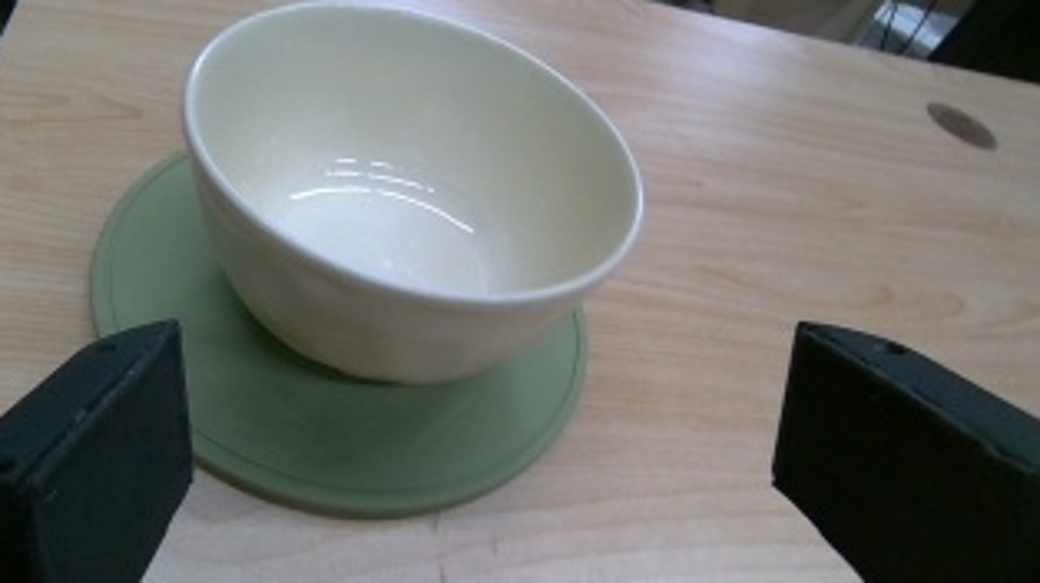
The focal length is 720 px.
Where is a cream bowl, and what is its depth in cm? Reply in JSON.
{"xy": [415, 187], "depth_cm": 24.8}
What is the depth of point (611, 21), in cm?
42.5
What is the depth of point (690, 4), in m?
2.244
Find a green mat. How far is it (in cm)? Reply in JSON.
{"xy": [329, 435], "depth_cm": 19.5}
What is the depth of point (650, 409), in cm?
23.8
